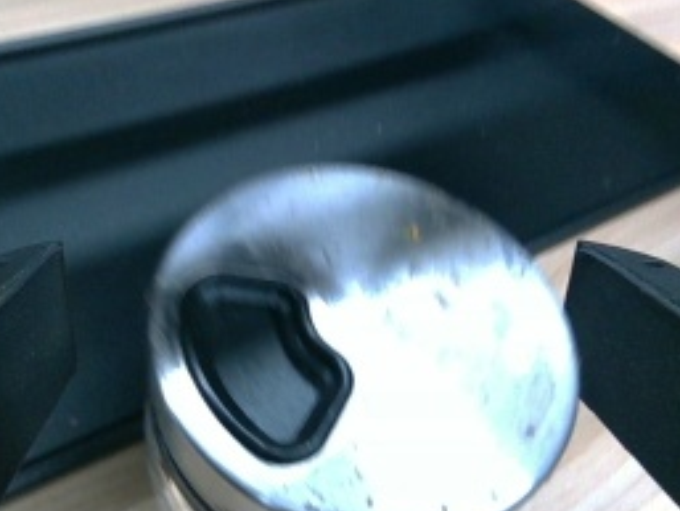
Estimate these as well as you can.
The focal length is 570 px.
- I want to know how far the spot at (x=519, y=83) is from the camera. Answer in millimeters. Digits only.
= 299
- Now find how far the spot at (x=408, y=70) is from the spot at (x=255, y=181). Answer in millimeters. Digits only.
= 114
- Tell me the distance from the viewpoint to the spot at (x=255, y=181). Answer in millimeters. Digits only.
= 223
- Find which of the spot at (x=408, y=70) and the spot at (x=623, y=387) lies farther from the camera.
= spot at (x=408, y=70)
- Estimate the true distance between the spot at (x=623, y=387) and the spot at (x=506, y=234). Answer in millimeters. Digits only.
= 145
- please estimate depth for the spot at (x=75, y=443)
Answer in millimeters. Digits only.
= 149
